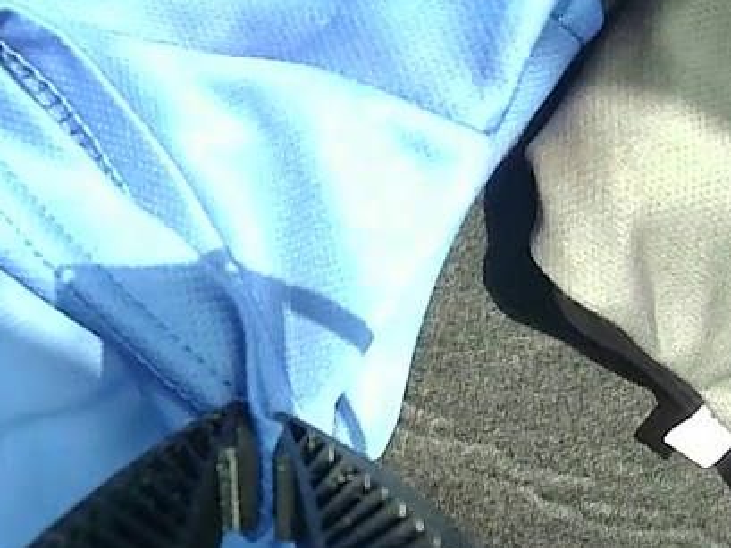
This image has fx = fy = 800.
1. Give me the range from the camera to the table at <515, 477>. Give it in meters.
0.224 meters
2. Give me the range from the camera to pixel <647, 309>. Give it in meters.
0.180 meters
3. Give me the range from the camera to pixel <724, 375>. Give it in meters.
0.193 meters
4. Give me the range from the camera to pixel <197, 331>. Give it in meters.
0.154 meters
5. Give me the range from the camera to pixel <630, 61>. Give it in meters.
0.172 meters
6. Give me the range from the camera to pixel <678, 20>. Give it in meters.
0.170 meters
